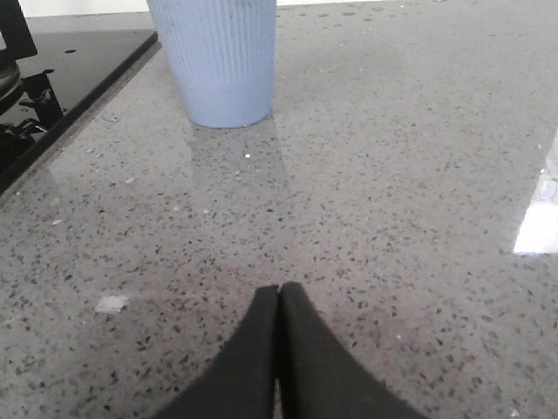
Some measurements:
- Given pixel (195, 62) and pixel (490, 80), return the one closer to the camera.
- That's pixel (195, 62).
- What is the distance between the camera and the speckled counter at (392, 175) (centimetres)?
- Looks like 22 cm.
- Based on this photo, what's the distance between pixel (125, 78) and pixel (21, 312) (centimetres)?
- Best guess: 24 cm.
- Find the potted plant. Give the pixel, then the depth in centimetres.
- I don't see a potted plant.
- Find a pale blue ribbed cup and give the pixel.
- (219, 57)
